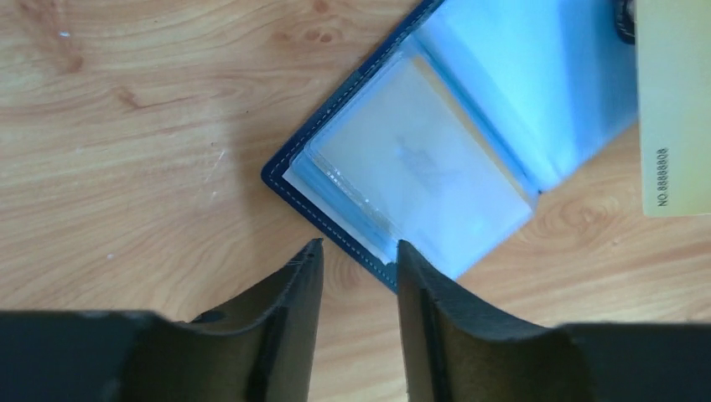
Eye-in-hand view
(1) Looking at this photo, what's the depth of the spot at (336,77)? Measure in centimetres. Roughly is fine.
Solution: 14 centimetres
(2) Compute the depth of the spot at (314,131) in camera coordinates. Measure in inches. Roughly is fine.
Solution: 6 inches
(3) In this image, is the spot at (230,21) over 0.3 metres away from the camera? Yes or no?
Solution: No
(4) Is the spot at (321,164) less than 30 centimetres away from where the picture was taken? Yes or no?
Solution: Yes
